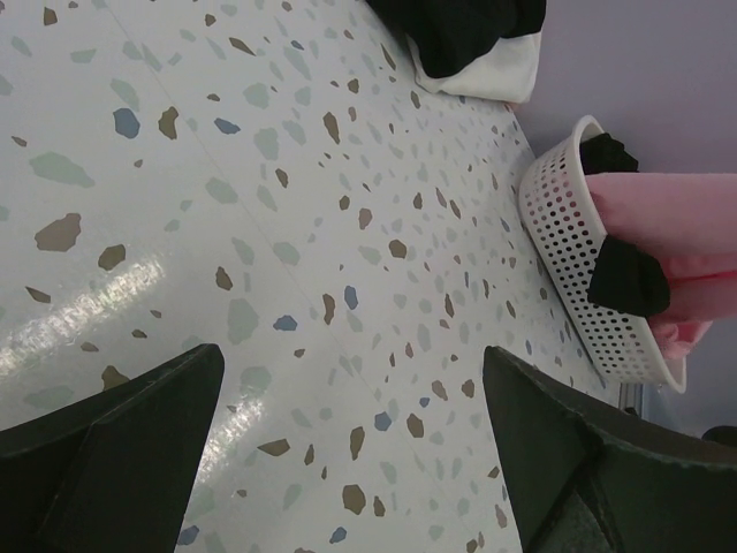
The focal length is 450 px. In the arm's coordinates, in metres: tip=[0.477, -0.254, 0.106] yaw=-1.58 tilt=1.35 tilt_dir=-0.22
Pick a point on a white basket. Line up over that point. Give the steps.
White basket: at (561, 219)
Spot straight below the gripper: (216, 392)
Offset right in the picture ≈ 0.357 m
Offset up in the picture ≈ 0.233 m
Picture right, in the arm's axes = (cos(yaw), sin(yaw)) = (cos(-1.58), sin(-1.58)) = (-0.009, -1.000)
Picture up, in the arm's axes = (-sin(yaw), cos(yaw)) = (1.000, -0.009)
Move = offset right × picture right + offset up × picture up = 0.357 × (-0.009, -1.000) + 0.233 × (1.000, -0.009) = (0.230, -0.359) m
New position = tip + move = (0.477, -0.254) + (0.230, -0.359) = (0.707, -0.613) m
Length of the move = √(0.230² + (-0.359)²) = 0.426 m
Already lined up (within 0.02 m)? 0.426 ≥ 0.02, so no
